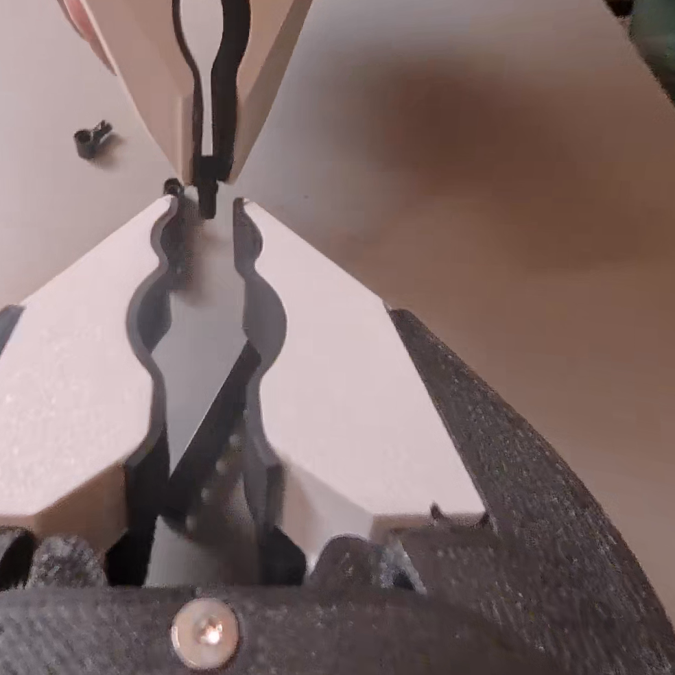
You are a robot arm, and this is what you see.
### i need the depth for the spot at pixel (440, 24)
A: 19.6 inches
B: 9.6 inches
B: 9.6 inches

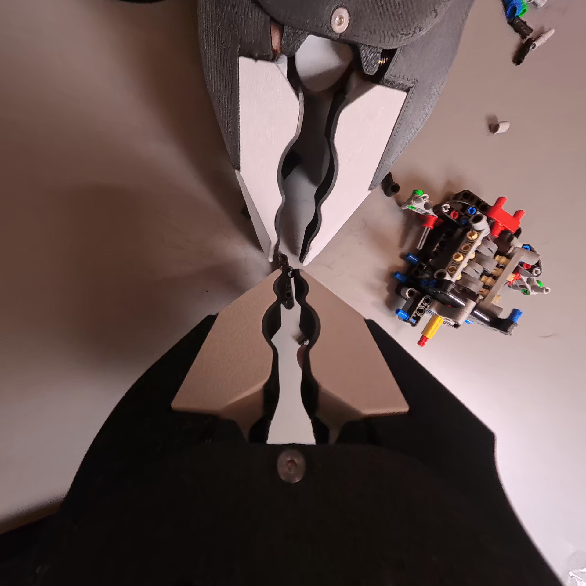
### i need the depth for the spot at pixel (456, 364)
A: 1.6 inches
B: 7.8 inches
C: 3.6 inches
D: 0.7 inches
B: 7.8 inches

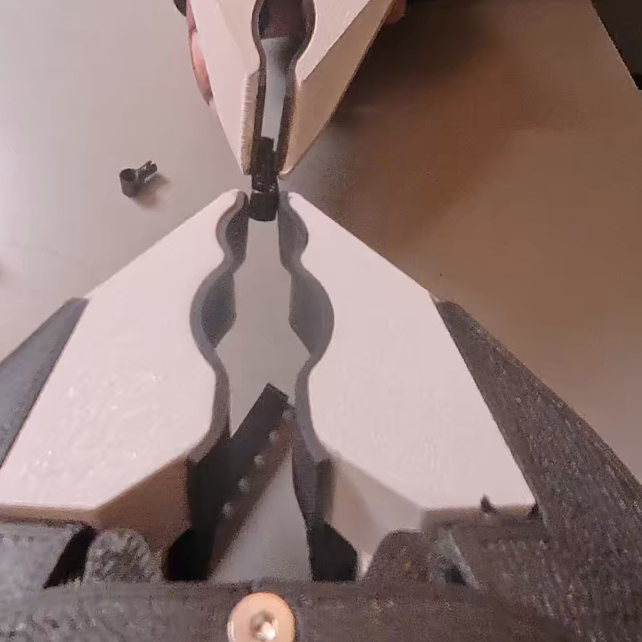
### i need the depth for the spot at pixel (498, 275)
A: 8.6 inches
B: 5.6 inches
A: 8.6 inches

